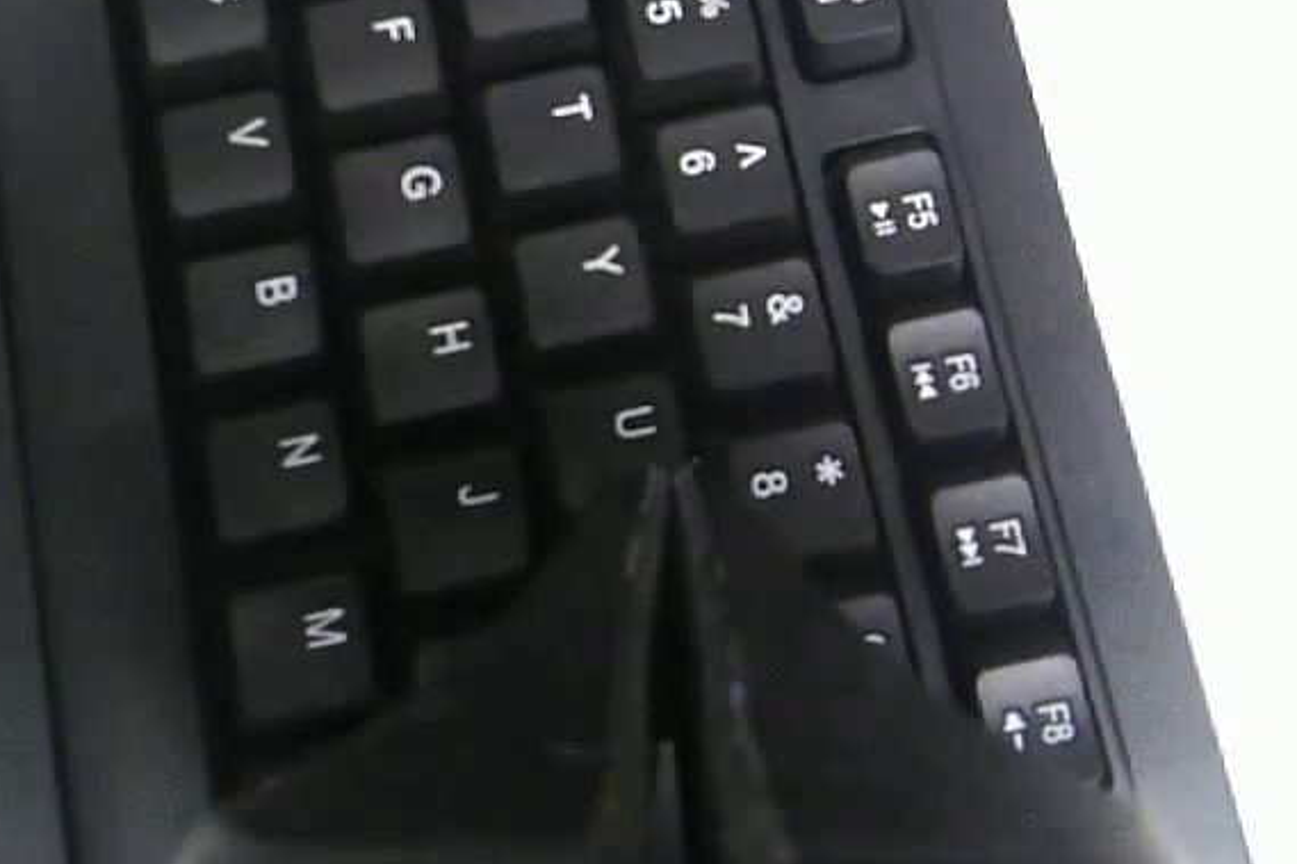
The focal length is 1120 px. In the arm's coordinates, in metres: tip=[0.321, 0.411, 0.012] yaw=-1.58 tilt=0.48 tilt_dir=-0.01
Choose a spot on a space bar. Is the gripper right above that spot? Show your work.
Space bar: pixel (133, 762)
Going straight down, the gripper lands at: (668, 598)
Gap right in the image ≈ -0.058 m
Gap up in the image ≈ -0.019 m
Image right, in the arm's axes = (cos(yaw), sin(yaw)) = (cos(-1.58), sin(-1.58)) = (-0.009, -1.000)
Image up, in the arm's axes = (-sin(yaw), cos(yaw)) = (1.000, -0.009)
Move = gap right × image right + gap up × image up = -0.058 × (-0.009, -1.000) + (-0.019) × (1.000, -0.009) = (-0.018, 0.058) m
Goal = tip + move = (0.321, 0.411) + (-0.018, 0.058) = (0.303, 0.469) m
Length of the move = √((-0.018)² + 0.058²) = 0.061 m
Lined up (within 0.02 m)? 0.061 ≥ 0.02, so no
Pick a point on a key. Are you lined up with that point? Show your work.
Key: pixel (279, 482)
Going straight down, the gripper lands at: (668, 598)
Gap right in the image ≈ -0.044 m
Gap up in the image ≈ 0.012 m
Image right, in the arm's axes = (cos(yaw), sin(yaw)) = (cos(-1.58), sin(-1.58)) = (-0.009, -1.000)
Image up, in the arm's axes = (-sin(yaw), cos(yaw)) = (1.000, -0.009)
Move = gap right × image right + gap up × image up = -0.044 × (-0.009, -1.000) + 0.012 × (1.000, -0.009) = (0.012, 0.044) m
Goal = tip + move = (0.321, 0.411) + (0.012, 0.044) = (0.333, 0.455) m
Length of the move = √(0.012² + 0.044²) = 0.046 m
Lined up (within 0.02 m)? 0.046 ≥ 0.02, so no
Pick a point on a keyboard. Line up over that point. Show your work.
Keyboard: pixel (445, 158)
Going straight down, the gripper lands at: (668, 598)
Gap right in the image ≈ -0.027 m
Gap up in the image ≈ 0.050 m
Image right, in the arm's axes = (cos(yaw), sin(yaw)) = (cos(-1.58), sin(-1.58)) = (-0.009, -1.000)
Image up, in the arm's axes = (-sin(yaw), cos(yaw)) = (1.000, -0.009)
Move = gap right × image right + gap up × image up = -0.027 × (-0.009, -1.000) + 0.050 × (1.000, -0.009) = (0.050, 0.027) m
Goal = tip + move = (0.321, 0.411) + (0.050, 0.027) = (0.371, 0.438) m
Length of the move = √(0.050² + 0.027²) = 0.057 m
Lined up already (within 0.02 m)? 0.057 ≥ 0.02, so no
